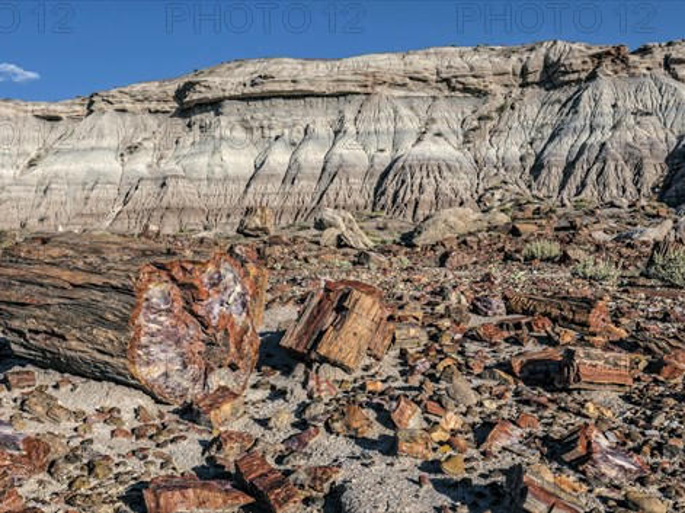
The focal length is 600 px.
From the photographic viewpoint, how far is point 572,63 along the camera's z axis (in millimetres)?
43143

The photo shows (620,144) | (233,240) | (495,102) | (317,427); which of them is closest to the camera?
(317,427)

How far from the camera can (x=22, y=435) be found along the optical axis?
5505 mm

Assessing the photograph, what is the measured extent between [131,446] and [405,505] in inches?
106

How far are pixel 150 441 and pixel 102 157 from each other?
46533 mm

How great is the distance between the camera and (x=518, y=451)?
17.3 ft

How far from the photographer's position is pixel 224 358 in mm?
6681

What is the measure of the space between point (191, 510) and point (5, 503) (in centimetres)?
150

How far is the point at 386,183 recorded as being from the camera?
1585 inches

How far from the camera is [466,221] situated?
25.6 metres

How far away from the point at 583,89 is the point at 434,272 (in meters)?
34.2

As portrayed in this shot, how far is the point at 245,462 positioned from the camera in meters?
5.04

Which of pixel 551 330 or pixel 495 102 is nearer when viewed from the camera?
pixel 551 330

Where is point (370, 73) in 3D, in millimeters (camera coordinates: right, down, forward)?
(2067, -13943, 46100)

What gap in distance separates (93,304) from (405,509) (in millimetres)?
3806

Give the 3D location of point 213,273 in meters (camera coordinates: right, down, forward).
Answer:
(-1.44, 0.19, 6.62)

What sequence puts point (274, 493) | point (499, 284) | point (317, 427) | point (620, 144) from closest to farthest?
1. point (274, 493)
2. point (317, 427)
3. point (499, 284)
4. point (620, 144)

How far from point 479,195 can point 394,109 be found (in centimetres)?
1090

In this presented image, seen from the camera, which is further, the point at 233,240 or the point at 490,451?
the point at 233,240

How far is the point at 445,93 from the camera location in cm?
4618

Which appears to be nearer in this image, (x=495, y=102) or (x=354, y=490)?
(x=354, y=490)

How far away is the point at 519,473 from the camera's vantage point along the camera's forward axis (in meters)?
4.48

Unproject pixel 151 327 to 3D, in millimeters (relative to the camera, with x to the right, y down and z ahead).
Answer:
(-2014, 753, 6270)
